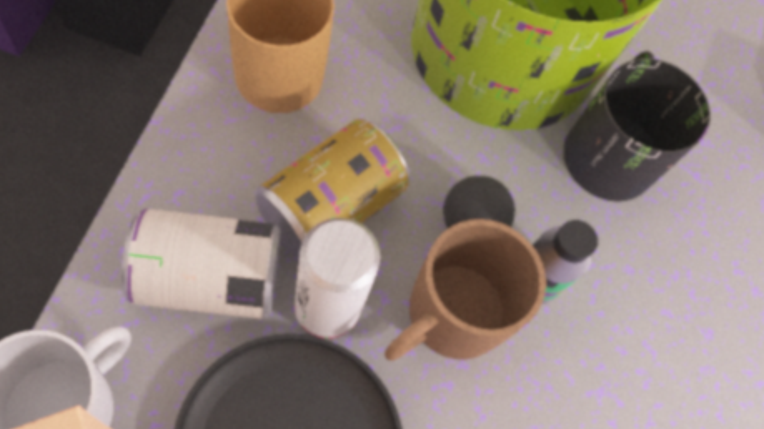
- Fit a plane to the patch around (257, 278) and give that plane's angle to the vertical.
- 61 deg
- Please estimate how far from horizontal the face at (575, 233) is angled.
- 0 deg
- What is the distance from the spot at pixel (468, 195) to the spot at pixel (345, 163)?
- 104 millimetres
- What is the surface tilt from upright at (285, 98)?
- 2 deg
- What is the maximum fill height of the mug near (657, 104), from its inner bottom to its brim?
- 89 millimetres
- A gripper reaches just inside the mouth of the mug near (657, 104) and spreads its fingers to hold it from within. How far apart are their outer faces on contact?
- 86 millimetres
